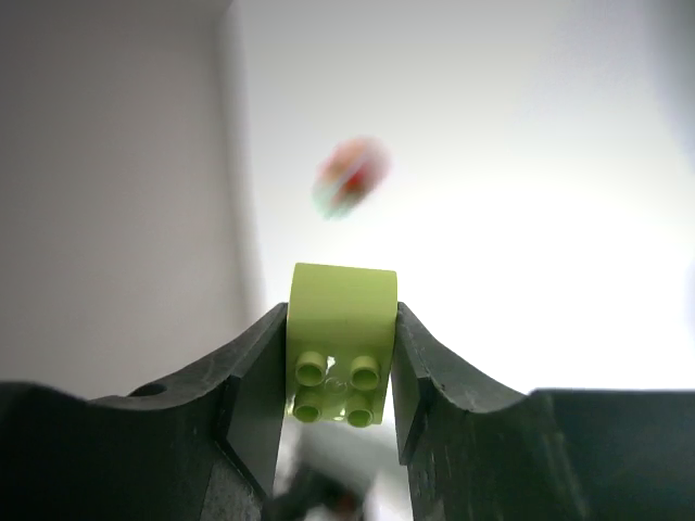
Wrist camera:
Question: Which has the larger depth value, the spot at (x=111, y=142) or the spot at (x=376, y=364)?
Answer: spot at (x=111, y=142)

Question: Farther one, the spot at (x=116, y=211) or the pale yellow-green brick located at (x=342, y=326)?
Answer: spot at (x=116, y=211)

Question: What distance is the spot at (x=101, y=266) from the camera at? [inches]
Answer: 28.2

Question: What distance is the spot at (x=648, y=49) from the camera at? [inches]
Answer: 9.5

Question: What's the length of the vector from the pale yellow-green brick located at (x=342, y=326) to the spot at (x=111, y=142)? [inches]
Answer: 30.8

